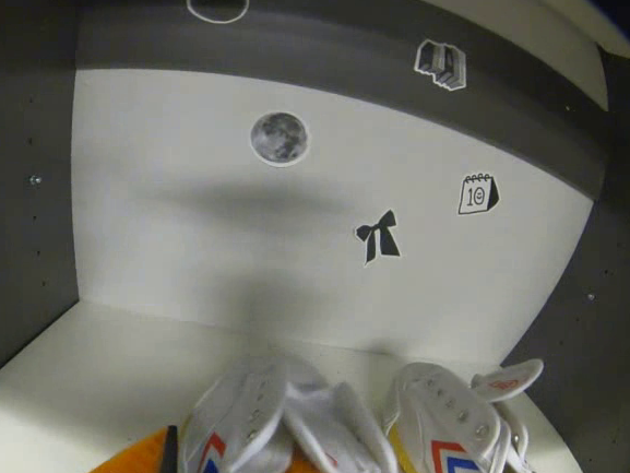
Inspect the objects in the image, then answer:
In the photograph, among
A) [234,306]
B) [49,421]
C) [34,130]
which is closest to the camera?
[49,421]

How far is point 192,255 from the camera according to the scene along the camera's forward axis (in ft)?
0.872

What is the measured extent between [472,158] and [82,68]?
293mm

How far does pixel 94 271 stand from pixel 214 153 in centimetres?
16.5

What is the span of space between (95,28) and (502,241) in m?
0.368

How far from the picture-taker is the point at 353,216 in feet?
0.856

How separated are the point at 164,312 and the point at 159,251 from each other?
7.4cm

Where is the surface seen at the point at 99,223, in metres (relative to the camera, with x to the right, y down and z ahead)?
(-0.171, -0.017, 0.243)

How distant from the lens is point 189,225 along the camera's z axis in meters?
0.253

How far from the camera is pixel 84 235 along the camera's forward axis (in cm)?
24.6

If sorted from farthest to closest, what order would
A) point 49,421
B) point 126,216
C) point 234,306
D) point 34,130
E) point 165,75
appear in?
1. point 234,306
2. point 126,216
3. point 165,75
4. point 34,130
5. point 49,421

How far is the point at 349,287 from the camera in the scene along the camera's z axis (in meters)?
0.291

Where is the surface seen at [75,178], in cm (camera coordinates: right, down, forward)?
(-18.1, -5.9, 22.3)

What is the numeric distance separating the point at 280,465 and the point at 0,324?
19.4 cm

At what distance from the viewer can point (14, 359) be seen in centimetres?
15.6

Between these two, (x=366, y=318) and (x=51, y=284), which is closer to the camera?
(x=51, y=284)

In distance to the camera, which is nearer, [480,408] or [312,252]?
[480,408]

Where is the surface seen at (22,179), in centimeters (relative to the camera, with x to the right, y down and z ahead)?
(-17.3, -4.8, 15.6)

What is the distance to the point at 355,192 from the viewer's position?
0.252m

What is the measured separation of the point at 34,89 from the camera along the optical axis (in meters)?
0.144

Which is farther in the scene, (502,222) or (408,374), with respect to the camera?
(502,222)

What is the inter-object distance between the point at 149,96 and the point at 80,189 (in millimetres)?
102

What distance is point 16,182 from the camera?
0.494ft
